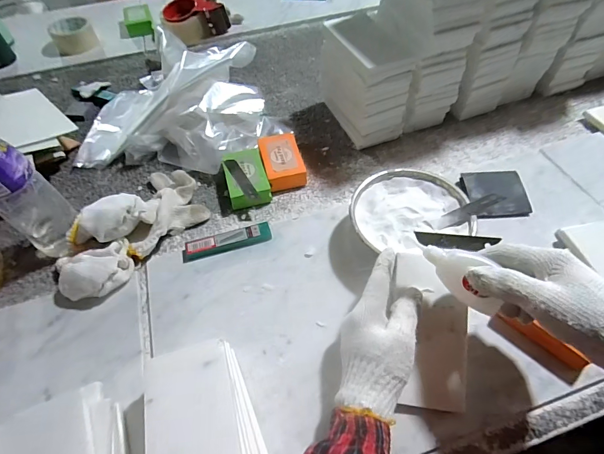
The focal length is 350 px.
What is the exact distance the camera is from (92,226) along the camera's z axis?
0.432m

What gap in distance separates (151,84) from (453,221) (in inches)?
24.56

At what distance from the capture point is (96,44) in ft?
2.561

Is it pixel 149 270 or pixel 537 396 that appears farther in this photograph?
pixel 149 270

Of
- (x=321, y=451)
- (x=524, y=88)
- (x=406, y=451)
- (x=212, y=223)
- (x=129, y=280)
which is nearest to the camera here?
(x=321, y=451)

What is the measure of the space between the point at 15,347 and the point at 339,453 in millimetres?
376

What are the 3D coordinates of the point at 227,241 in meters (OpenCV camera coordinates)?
(-0.100, 0.020, 0.472)

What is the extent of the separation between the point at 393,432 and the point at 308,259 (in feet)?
0.699

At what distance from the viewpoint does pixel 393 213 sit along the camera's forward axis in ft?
1.468

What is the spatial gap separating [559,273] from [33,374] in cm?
52.1

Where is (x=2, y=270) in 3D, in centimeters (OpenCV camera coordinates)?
(-37.6, 5.4, 44.4)

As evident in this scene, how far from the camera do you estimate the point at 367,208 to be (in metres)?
0.454

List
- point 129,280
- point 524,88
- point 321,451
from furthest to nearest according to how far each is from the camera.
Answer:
point 524,88 > point 129,280 > point 321,451

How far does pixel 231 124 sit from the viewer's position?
602mm

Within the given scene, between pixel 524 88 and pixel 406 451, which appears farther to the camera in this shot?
pixel 524 88

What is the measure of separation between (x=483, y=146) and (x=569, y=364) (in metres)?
0.354

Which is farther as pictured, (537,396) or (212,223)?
(212,223)

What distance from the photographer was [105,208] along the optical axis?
1.447 ft

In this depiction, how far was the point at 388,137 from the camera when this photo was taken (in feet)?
1.958

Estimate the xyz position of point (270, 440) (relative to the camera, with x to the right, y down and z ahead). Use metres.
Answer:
(-0.030, 0.206, 0.342)

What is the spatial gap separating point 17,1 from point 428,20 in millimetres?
1570

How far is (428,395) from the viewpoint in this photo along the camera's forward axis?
348 mm

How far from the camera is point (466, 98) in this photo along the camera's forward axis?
23.53 inches
